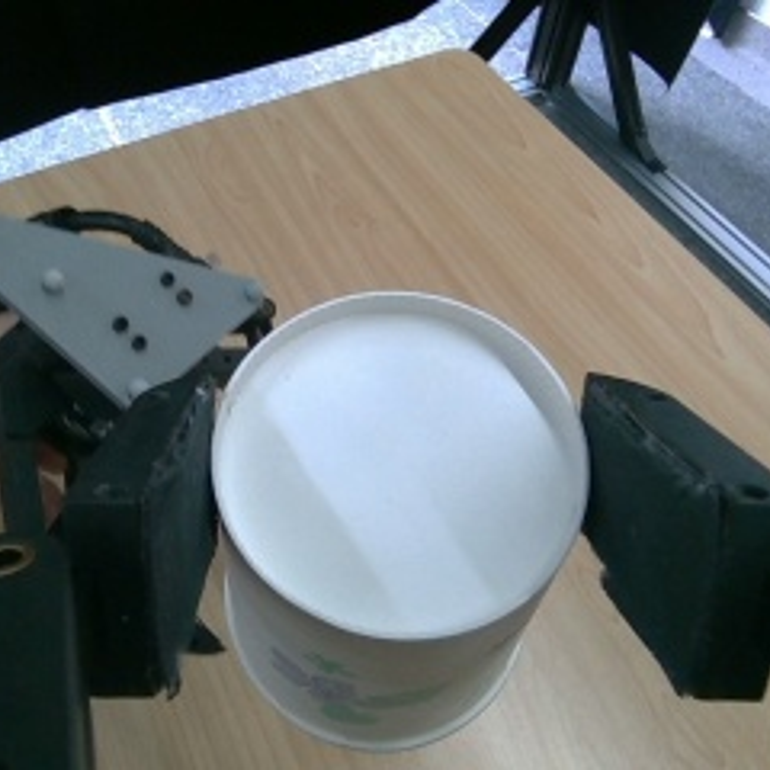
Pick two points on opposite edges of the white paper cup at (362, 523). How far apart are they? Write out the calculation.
True size: about 4.5 cm
Endpoints: (226, 536), (581, 503)
Size in pixels = sqrt((581 - 226)^2 + (536 - 503)^2) = 357 px
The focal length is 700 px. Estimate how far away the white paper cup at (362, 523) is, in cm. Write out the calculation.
Depth = focal length * true size / size in pixels = 700 * 4.5 / 357 = 8.8 cm
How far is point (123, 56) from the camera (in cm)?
130.6
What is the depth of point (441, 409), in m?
0.095
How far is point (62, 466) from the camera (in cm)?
24.0
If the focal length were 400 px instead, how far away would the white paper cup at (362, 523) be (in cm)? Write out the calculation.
Depth = focal length * true size / size in pixels = 400 * 4.5 / 357 = 5.0 cm
